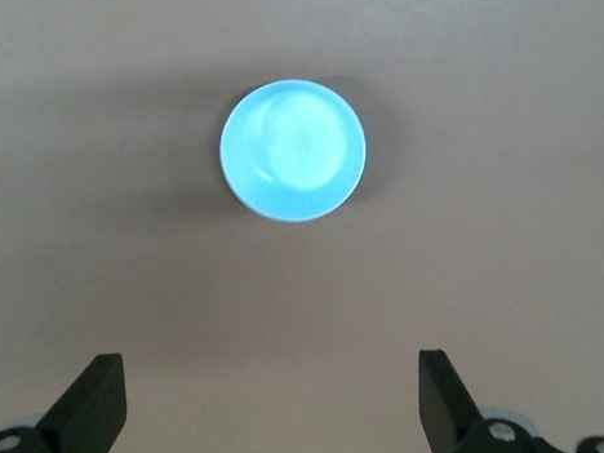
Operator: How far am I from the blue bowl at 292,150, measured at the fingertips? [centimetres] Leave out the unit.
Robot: 30.7
